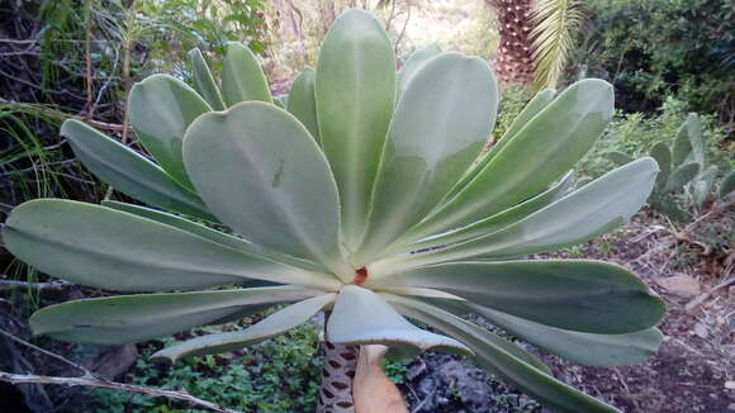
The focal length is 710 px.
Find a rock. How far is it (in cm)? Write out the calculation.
Pixel: (679, 285)
Edges: (655, 280), (700, 289)
Apparent size = sqrt((700 - 655)**2 + (289 - 280)**2) = 46 px
Physical size ~ 12.0 cm
Distance from the camera = focal length * physical size / apparent size = 710 * 12.0 / 46 = 185.2 cm
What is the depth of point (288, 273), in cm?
81.3
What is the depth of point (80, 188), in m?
1.188
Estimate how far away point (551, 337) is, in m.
0.839
